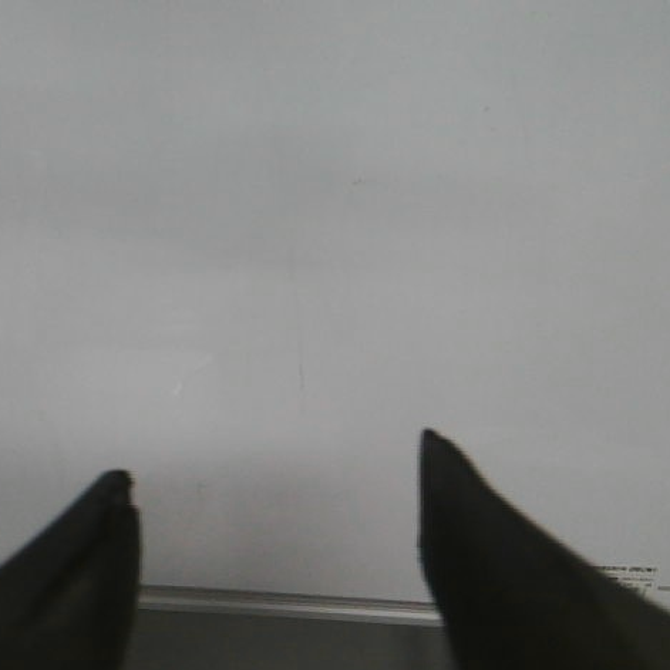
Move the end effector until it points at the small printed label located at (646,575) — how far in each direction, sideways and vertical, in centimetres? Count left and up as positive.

-19.9, -19.0

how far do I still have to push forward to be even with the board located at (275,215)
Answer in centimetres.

19.0

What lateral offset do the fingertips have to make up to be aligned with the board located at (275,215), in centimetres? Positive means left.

0.2

